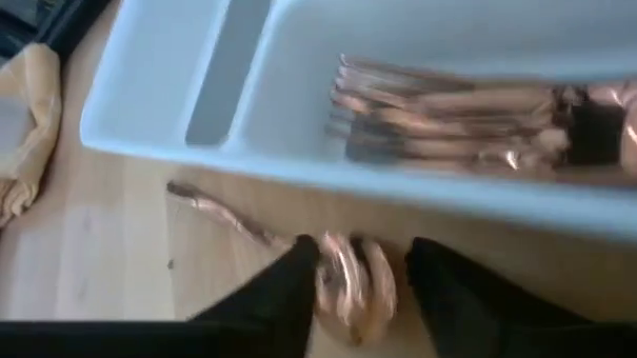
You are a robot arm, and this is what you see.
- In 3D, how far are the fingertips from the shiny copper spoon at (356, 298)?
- 2.1 centimeters
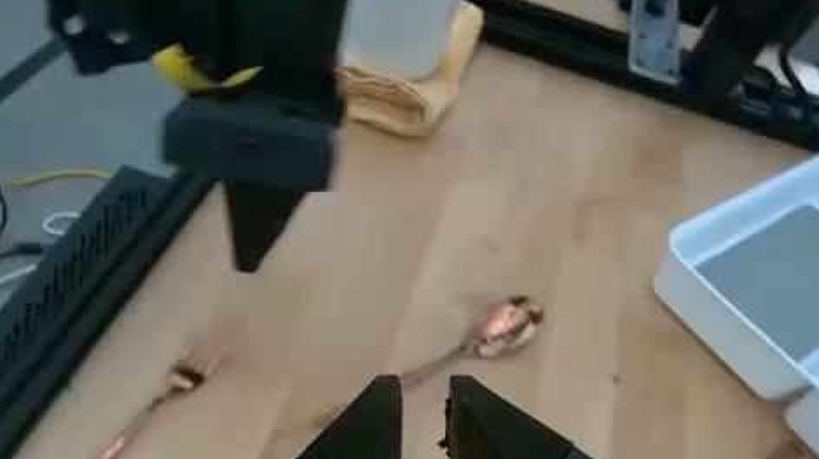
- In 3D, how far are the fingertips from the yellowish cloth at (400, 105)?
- 38.7 centimeters
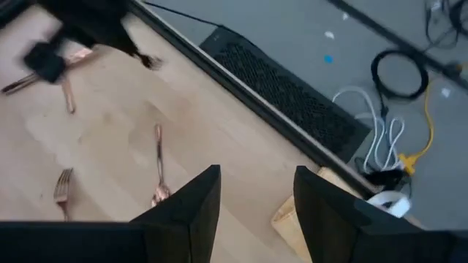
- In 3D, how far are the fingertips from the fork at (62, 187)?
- 43.2 centimeters
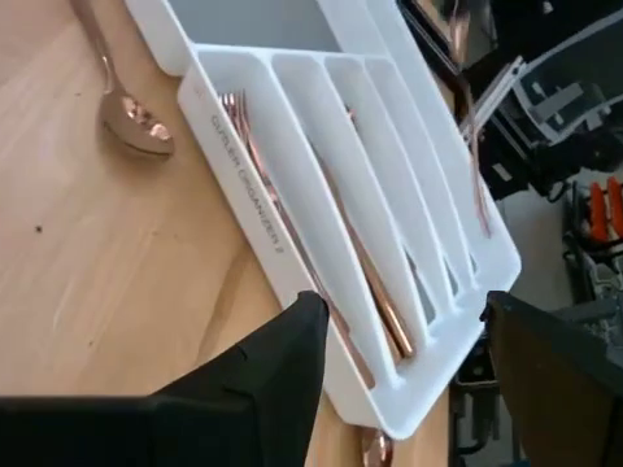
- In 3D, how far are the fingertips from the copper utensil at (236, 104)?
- 22.3 centimeters
